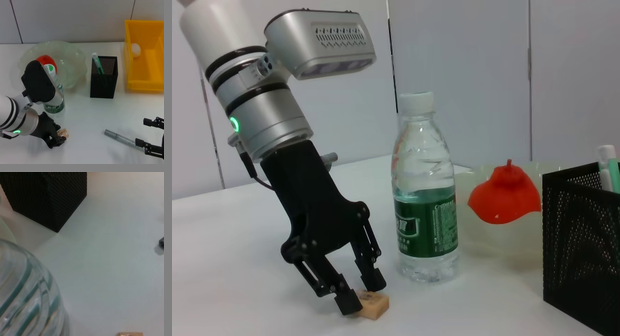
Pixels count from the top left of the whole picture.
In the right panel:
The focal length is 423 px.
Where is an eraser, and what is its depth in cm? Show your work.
Location: (372, 306)
Edge pixels: (372, 319), (373, 292)
Size in the image = sqrt((373 - 372)**2 + (319 - 292)**2) = 27 px
Actual size ~ 2.4 cm
Depth = focal length * actual size / size in the image = 423 * 2.4 / 27 = 37.6 cm
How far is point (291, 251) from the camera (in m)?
0.331
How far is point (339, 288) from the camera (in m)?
0.340
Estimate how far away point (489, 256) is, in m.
0.452
